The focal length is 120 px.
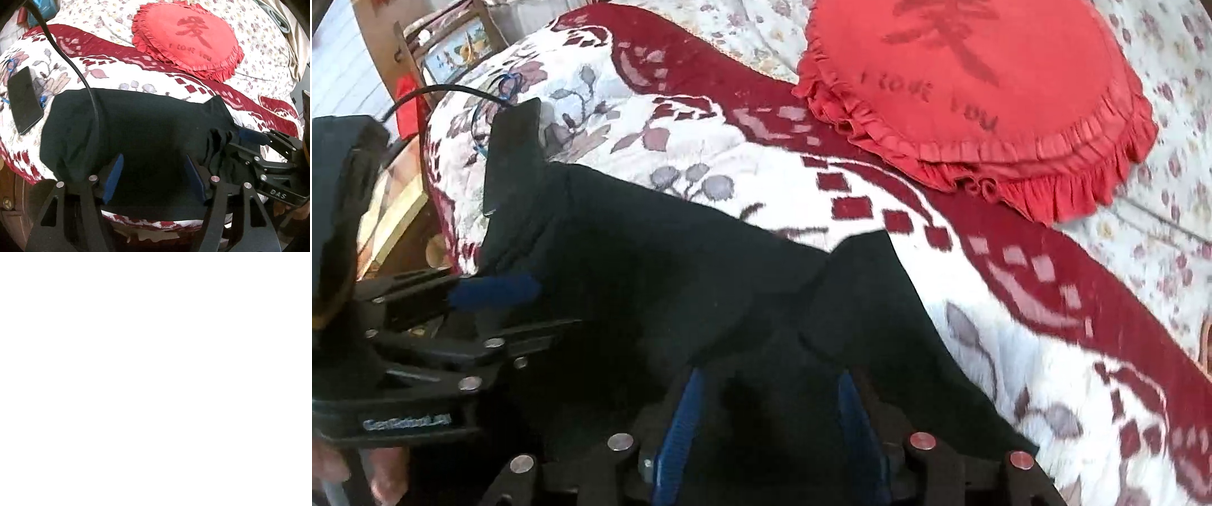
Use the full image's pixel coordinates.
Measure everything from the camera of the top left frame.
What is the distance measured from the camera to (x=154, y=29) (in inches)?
10.74

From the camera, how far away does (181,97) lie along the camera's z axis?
234mm

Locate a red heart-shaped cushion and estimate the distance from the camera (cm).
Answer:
(189, 36), 26.8 cm

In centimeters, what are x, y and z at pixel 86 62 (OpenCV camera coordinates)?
(-18.1, -17.3, 25.1)

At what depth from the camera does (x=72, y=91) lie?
0.14 metres

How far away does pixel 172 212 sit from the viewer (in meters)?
0.13

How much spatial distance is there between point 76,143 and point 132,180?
0.08 meters

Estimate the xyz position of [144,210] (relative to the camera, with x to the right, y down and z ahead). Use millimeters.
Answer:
(-11, 106, 126)

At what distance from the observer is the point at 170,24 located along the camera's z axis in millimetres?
261

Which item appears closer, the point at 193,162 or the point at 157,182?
the point at 193,162

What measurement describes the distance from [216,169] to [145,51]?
36.0 centimetres

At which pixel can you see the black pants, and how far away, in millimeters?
[135, 124], 148 millimeters

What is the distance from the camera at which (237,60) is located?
0.34m

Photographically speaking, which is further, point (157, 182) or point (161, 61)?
point (161, 61)

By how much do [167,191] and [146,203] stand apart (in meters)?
0.03

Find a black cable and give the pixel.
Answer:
(75, 66)

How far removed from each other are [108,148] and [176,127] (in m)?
0.09

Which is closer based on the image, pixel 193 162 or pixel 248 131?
pixel 193 162

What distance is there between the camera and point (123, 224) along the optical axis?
16.1 centimetres

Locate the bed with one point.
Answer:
(120, 69)

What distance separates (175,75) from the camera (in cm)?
27.1

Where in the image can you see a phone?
[24,101]
